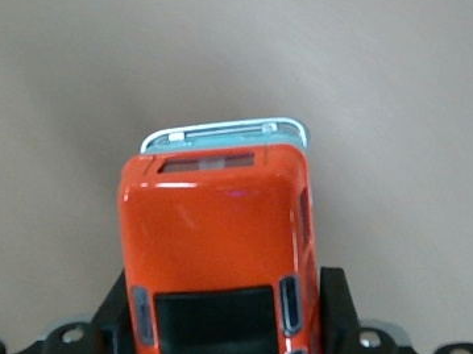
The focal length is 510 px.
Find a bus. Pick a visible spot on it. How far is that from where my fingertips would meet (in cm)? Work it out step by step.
Where the fingertips would meet: pixel (238, 294), depth ~ 16.4 cm
Bus: pixel (214, 195), depth ~ 11.7 cm
Ahead = object depth - fingertip depth = 11.7 - 16.4 = -4.7 cm
Right of the fingertips ~ -0.2 cm
Down from the fingertips ~ -4.0 cm
Total distance = sqrt(ahead**2 + right**2 + down**2) = sqrt((-4.7)**2 + (-0.2)**2 + (-4.0)**2) = 6.2 cm
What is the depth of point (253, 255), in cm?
11.9
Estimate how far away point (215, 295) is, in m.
0.119
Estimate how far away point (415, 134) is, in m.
0.266
